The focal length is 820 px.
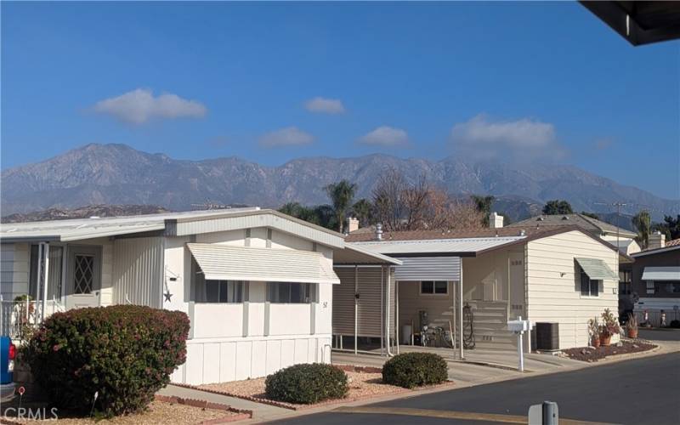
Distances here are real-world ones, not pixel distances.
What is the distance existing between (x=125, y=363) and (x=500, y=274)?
51.0ft

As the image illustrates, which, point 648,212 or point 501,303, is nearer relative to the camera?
point 501,303

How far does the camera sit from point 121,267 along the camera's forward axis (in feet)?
55.8

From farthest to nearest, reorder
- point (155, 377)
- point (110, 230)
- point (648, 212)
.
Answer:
point (648, 212), point (110, 230), point (155, 377)

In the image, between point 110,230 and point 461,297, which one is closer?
point 110,230

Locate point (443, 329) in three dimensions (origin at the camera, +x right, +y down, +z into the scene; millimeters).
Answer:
(3291, 3724, 26031)

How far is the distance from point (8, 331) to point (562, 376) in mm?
12426

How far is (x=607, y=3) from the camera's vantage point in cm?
335

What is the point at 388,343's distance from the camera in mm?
23094

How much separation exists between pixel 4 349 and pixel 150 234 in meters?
4.74

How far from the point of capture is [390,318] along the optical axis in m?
24.9

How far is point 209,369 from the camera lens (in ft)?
56.2

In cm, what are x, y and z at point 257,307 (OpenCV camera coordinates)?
(-185, 212, 1828)

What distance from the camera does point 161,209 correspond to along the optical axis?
154ft

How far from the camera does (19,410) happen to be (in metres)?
12.5

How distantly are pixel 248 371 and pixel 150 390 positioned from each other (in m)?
5.46

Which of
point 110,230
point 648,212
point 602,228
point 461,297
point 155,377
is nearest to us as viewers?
point 155,377

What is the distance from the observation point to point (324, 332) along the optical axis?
20.0 m

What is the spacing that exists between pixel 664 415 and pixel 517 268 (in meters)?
12.0

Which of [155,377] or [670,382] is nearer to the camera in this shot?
[155,377]

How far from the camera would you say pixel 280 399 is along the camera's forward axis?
1520 centimetres

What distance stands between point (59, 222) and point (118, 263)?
5439 millimetres

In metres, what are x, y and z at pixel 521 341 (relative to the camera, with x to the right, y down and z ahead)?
(4.59, 3.26, 20.66)
